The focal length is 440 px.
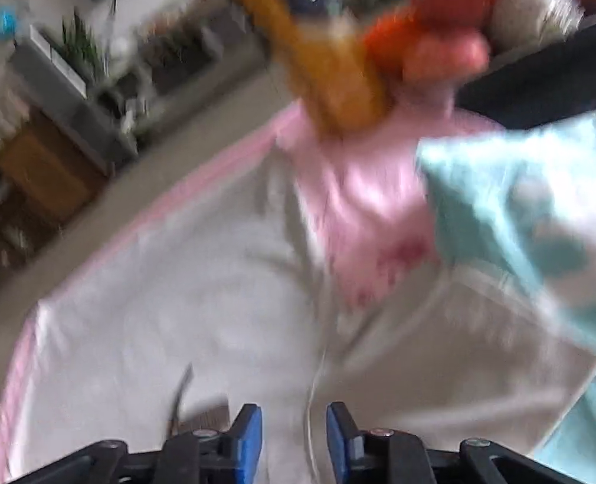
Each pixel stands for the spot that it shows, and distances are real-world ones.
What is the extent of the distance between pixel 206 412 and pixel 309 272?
132mm

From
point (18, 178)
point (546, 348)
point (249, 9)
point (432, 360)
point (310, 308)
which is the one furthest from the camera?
point (18, 178)

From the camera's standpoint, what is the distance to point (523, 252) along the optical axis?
0.20 metres

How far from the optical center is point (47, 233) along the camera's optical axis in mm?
2320

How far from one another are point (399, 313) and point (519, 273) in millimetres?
92

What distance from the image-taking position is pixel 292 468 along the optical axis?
0.23m

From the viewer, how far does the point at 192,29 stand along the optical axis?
2.09m

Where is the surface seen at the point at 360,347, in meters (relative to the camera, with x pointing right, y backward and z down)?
(0.039, -0.267, 0.065)

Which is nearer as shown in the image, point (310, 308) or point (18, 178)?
point (310, 308)

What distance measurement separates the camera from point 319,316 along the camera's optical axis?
0.30m

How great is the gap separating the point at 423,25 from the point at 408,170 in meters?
0.17

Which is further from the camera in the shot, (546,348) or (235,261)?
(235,261)

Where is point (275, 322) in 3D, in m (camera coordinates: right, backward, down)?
(-0.016, -0.322, 0.060)

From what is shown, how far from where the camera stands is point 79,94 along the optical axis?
81.14 inches

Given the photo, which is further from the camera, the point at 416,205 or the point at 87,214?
the point at 87,214

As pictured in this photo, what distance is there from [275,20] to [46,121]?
88.39 inches

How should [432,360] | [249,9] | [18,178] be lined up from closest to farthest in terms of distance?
[432,360]
[249,9]
[18,178]

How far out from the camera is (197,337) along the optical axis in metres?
0.36

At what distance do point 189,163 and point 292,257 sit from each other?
159.0 centimetres

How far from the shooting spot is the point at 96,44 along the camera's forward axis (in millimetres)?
2054

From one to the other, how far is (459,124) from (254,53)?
2109 millimetres

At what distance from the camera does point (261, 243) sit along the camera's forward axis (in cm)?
40.5

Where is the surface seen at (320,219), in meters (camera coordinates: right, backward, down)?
(0.020, -0.384, -0.020)
